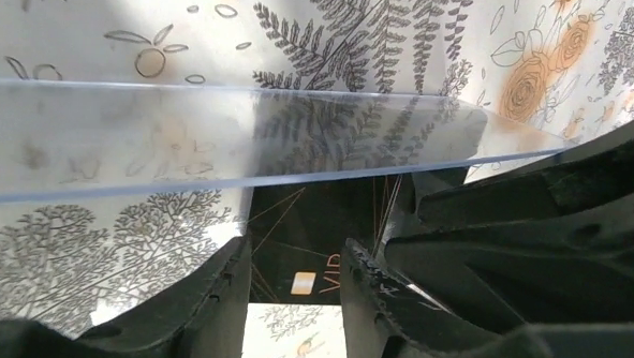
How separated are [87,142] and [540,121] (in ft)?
0.81

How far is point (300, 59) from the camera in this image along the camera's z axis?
15.7 cm

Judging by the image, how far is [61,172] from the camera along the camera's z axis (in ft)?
0.41

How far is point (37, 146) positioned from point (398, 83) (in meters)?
0.13

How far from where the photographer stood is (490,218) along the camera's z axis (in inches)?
6.85

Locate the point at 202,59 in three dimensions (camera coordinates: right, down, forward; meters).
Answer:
(-0.034, -0.035, 0.136)

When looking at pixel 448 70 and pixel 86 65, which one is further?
pixel 448 70

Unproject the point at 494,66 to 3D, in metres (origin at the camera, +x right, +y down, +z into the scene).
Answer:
(0.085, -0.054, 0.224)

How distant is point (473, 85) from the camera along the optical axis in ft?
0.73

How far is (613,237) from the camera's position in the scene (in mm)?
108

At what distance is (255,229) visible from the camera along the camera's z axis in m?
0.17

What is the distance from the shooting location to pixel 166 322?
0.253ft

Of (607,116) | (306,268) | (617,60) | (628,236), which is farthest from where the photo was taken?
(607,116)

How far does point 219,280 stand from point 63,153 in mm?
61

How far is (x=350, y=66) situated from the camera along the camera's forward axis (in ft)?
0.56

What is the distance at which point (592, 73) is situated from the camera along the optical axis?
0.29 meters

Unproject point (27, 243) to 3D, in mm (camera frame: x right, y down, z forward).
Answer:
(-83, 19, 128)

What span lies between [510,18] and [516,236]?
0.12 meters

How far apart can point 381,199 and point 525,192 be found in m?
0.05

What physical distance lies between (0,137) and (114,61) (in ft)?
0.11

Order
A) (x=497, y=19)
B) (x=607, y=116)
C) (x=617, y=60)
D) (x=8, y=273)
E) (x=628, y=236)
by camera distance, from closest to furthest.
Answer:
(x=628, y=236)
(x=8, y=273)
(x=497, y=19)
(x=617, y=60)
(x=607, y=116)

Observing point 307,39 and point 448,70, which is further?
point 448,70

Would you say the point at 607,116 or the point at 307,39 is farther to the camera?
the point at 607,116
